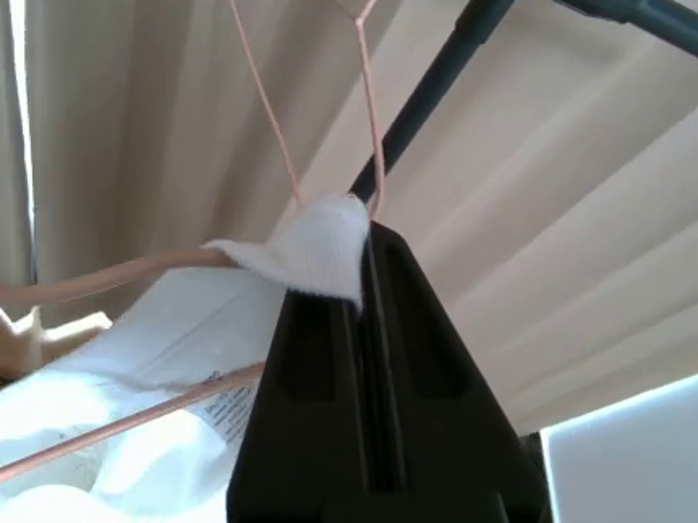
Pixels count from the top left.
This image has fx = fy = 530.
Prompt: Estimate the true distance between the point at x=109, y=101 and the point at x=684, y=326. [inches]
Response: 43.2

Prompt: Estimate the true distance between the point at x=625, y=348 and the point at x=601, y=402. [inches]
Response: 11.7

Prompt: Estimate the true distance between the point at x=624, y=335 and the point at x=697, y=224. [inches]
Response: 14.4

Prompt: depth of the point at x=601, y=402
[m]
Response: 1.389

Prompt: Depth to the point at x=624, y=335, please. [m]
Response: 1.111

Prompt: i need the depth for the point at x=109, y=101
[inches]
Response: 29.1

